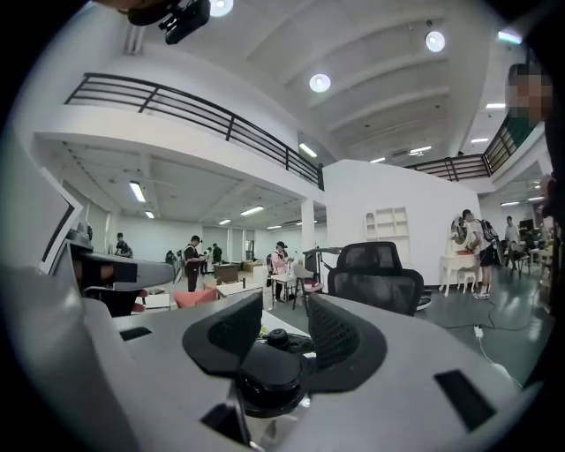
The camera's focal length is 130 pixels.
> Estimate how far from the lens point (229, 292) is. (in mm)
I'd say 2038 mm.
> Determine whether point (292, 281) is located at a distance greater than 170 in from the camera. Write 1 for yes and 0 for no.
0
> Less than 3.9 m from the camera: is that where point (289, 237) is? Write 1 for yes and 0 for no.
0
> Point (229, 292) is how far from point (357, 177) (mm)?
Around 4420 mm, point to point.
